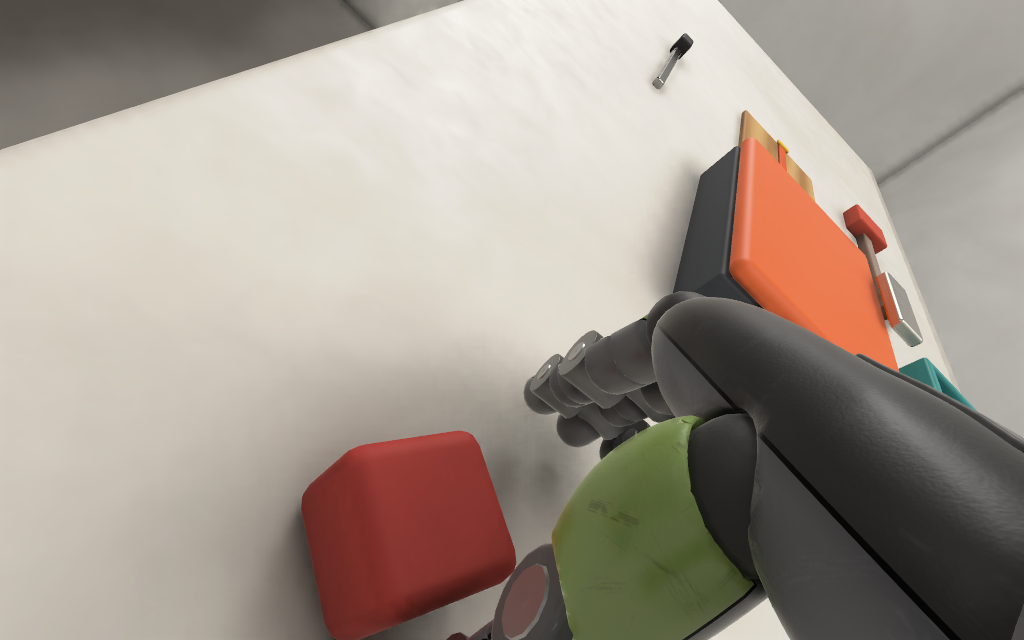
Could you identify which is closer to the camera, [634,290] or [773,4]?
[634,290]

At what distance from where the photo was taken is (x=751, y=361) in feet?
0.308

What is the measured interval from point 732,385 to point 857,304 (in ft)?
1.174

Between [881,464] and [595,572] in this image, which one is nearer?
[881,464]

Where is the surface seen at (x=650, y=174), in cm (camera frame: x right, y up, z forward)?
(10.4, 10.9, 43.5)

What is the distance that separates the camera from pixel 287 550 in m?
0.146

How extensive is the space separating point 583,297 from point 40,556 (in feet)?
0.738

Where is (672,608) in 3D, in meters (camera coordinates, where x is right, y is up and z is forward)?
(0.023, -0.042, 0.084)

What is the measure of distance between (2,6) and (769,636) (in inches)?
55.84

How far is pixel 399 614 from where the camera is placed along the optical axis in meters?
0.121

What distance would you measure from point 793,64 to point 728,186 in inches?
72.71

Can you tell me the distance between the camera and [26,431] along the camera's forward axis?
12.6 cm

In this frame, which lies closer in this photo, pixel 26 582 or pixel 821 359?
pixel 821 359

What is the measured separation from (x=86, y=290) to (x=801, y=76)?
222.3cm

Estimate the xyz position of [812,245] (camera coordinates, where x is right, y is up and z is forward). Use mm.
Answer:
(207, 51, 400)

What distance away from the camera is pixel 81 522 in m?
0.124

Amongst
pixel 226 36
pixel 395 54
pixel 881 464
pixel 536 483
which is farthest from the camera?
pixel 226 36

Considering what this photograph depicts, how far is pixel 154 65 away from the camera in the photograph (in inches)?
44.91

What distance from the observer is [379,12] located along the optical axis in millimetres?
1673

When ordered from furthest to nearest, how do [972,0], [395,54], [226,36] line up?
[972,0], [226,36], [395,54]

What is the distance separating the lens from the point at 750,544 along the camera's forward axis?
0.251ft

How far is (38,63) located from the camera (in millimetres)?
990

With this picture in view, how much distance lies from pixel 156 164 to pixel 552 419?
0.162 meters
